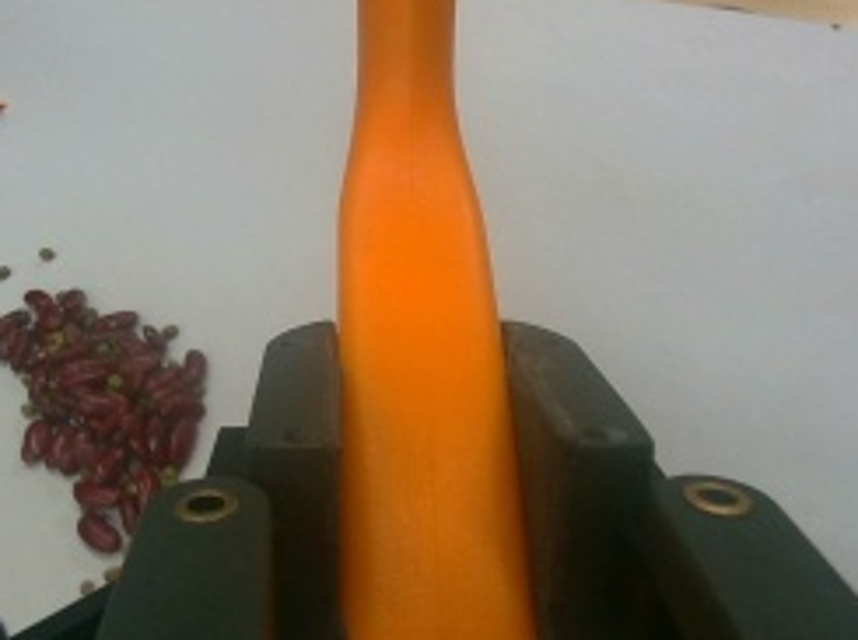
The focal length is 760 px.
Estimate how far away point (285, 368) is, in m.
0.094
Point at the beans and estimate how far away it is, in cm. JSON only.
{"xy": [99, 403], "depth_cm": 24.4}
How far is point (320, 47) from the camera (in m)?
0.364
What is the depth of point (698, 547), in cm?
6.7
